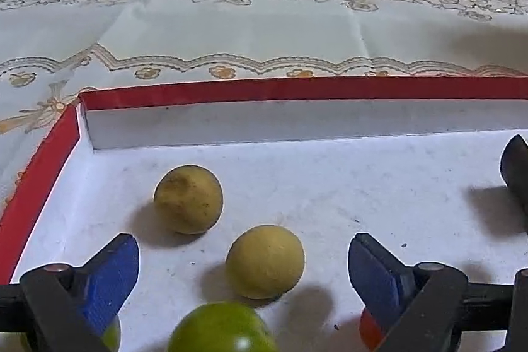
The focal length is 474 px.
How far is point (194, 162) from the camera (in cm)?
23.5
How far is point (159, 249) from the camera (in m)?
0.19
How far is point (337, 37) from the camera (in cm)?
37.2
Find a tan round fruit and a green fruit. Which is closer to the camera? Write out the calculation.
Tan round fruit: at (264, 262), depth ≈ 16.0 cm
Green fruit: at (221, 347), depth ≈ 11.9 cm
Comparison: 11.9 < 16.0
Closer to the camera: green fruit
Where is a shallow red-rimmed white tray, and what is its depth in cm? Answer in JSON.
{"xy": [331, 89], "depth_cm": 23.7}
